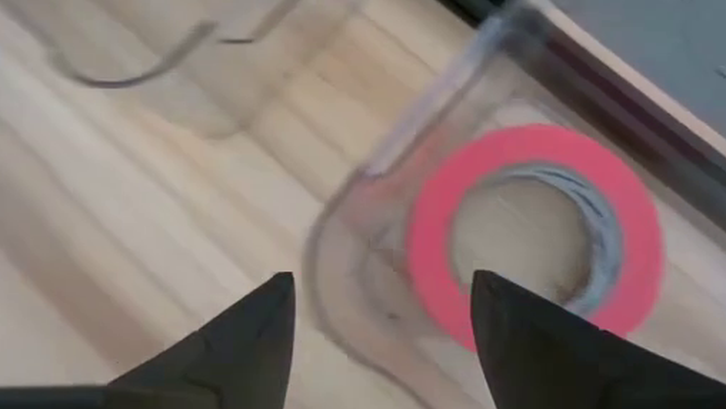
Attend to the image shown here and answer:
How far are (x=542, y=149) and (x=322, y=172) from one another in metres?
0.114

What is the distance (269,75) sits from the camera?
0.865 feet

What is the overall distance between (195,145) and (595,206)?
0.702ft

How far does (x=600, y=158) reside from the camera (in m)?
0.229

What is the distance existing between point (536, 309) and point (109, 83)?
269mm

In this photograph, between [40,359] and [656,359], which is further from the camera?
[40,359]

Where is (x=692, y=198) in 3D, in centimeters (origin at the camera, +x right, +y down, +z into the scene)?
(17.1, -0.3, 24.6)

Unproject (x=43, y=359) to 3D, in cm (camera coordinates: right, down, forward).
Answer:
(-17.6, 8.5, 24.4)

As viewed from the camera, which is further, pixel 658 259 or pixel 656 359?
pixel 658 259

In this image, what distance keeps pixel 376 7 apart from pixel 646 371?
0.816 feet

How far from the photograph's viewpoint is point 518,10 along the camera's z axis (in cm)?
25.5

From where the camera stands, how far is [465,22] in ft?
0.877

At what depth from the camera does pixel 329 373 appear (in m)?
0.243

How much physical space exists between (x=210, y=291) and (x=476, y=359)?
0.481ft

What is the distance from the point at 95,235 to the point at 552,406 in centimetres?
25.5

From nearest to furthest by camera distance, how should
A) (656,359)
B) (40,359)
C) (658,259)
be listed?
(656,359) → (658,259) → (40,359)

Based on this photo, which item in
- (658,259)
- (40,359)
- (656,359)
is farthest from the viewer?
(40,359)

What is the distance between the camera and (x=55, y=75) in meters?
0.265

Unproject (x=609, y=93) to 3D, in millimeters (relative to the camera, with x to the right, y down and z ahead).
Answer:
(129, -58, 248)

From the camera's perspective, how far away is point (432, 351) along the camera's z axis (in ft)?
0.800

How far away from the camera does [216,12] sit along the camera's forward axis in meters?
0.269

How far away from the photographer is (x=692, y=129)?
0.785ft

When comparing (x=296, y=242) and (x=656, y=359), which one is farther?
(x=296, y=242)
